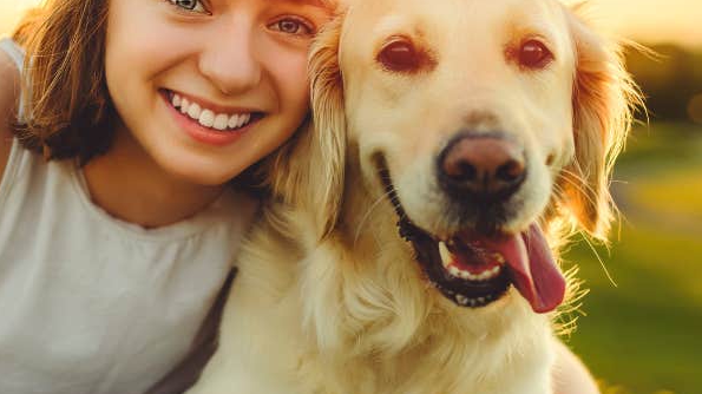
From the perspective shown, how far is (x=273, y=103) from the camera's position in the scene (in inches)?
99.8

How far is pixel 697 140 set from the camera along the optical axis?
39022mm

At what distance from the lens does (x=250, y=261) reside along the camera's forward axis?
2744mm

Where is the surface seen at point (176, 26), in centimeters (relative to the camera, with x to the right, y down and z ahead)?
(-40, -39, 246)

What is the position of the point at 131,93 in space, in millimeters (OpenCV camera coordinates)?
(-514, -244, 2522)

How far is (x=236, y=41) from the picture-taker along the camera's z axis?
8.03 feet

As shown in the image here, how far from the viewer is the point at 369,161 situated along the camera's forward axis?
2463mm

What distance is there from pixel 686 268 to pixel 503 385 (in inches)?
697

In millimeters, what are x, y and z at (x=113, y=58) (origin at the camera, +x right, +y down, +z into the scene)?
(-561, -330, 2539)

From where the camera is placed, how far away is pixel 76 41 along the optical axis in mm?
2585

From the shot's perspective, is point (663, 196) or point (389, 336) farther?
point (663, 196)

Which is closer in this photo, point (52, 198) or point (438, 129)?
point (438, 129)

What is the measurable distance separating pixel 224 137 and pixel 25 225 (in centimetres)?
66

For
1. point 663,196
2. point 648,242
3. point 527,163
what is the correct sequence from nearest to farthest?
point 527,163
point 648,242
point 663,196

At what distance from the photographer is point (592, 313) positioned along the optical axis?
16191 millimetres

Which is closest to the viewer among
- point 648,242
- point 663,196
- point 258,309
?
point 258,309

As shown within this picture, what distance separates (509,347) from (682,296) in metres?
15.4

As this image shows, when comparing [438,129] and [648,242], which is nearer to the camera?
[438,129]

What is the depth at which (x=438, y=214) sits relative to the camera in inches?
87.6

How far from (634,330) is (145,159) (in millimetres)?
12960

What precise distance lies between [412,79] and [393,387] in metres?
0.72

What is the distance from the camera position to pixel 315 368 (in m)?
2.56

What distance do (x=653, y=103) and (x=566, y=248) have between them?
110ft
